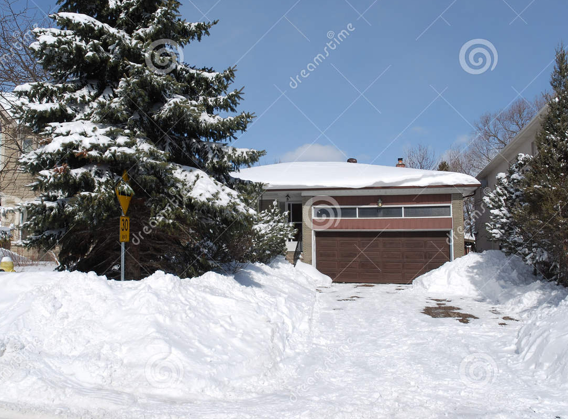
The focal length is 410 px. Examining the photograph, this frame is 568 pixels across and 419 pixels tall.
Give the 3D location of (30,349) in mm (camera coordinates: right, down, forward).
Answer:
(-3175, 1755, 5002)

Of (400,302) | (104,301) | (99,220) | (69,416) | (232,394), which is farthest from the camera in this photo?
(400,302)

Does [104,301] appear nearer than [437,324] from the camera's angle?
Yes

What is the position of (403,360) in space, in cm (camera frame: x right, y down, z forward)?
(187, 236, 647)

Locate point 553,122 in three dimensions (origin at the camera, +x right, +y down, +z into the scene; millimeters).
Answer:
(6680, -2150, 10511)

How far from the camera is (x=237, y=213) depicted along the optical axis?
863cm

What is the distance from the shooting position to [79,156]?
763 centimetres

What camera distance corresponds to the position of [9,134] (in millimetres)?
15451

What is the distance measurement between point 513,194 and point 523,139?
16.3ft

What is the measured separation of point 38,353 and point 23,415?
1342mm

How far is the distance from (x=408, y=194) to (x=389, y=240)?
207cm

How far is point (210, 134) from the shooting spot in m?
10.1

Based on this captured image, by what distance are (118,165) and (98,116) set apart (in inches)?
43.4

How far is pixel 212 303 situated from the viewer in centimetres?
741

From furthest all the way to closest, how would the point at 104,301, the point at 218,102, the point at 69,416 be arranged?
the point at 218,102
the point at 104,301
the point at 69,416

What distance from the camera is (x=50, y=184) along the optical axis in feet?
23.7

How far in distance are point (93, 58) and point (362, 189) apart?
1173cm

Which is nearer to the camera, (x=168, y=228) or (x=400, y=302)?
(x=168, y=228)

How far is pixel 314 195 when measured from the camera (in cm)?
1801

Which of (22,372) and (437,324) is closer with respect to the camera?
(22,372)

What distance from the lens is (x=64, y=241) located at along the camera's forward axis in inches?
331

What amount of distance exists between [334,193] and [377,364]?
11.9 metres

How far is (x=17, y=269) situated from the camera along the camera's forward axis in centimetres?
1255
